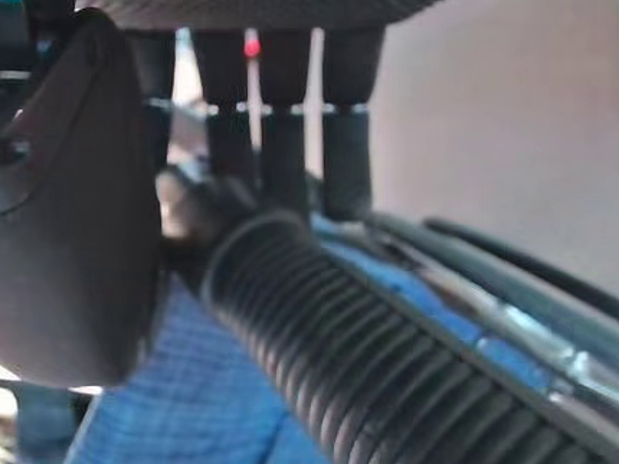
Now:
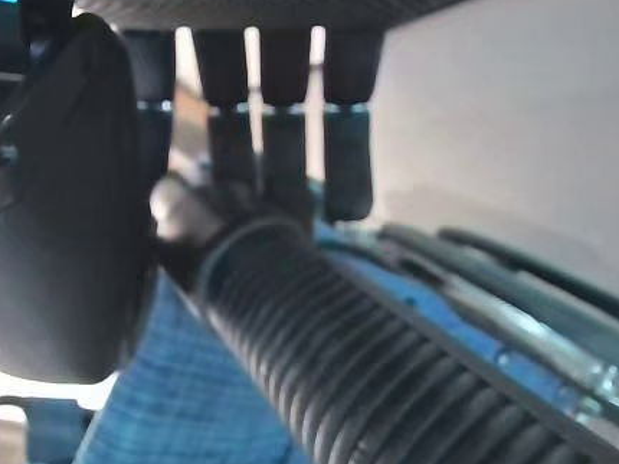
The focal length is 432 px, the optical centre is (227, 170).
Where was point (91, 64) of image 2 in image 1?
on the gripper
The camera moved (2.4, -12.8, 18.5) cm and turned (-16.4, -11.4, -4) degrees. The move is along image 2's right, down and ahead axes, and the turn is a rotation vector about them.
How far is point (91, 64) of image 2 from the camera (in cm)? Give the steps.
Match in image 1: it moves with the camera, so can't triangulate
Estimated depth ≈ 6.2 cm
